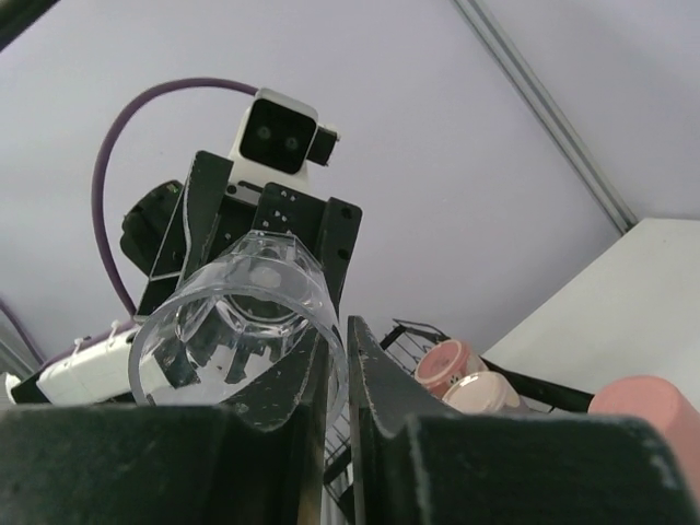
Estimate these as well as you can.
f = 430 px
The distance from the camera to point (523, 212) is 31.7 inches.
The distance separating point (568, 466) and point (673, 363) is roughly 22.8 inches.
In this image, the depth of point (47, 347) is roughly 30.3 inches.
